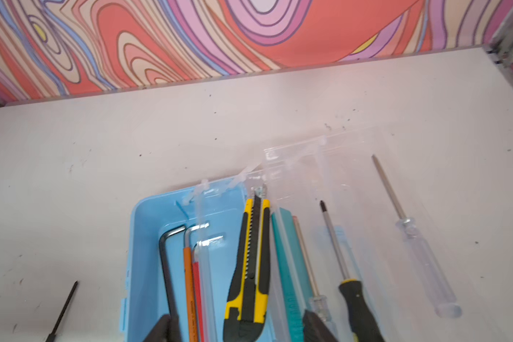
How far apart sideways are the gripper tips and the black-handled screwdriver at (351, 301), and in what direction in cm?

right: 9.4

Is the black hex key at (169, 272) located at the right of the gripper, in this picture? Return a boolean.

false

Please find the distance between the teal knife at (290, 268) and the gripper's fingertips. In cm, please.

14.8

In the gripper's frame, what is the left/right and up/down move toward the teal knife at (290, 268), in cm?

right: 5.5, down: 8.1

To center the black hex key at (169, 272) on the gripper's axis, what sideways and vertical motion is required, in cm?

left: 8.9, down: 17.1

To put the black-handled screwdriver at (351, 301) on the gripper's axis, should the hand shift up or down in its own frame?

down

